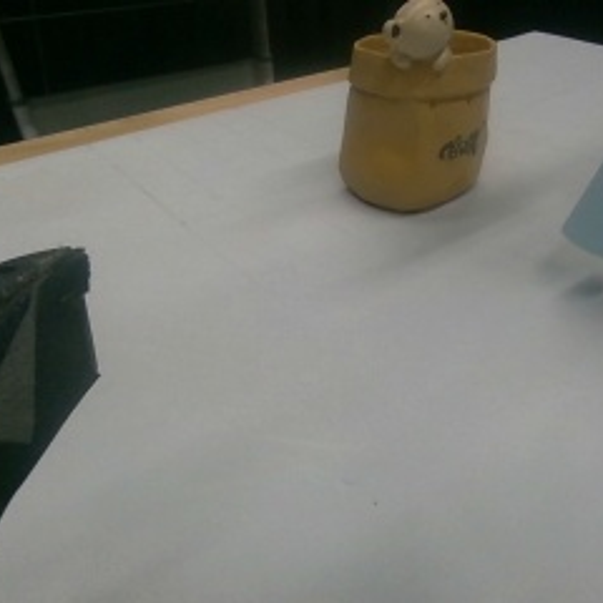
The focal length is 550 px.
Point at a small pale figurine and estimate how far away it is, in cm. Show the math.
Pixel: (418, 31)
Edges: (385, 35), (450, 35)
Span in pixels = 450 − 385 = 65 px
Real span ≈ 2.9 cm
Distance from the camera = focal length × real span / span in pixels = 550 × 2.9 / 65 = 24.5 cm
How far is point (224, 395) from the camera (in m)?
0.191
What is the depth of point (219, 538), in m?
0.148
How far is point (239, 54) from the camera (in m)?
1.730
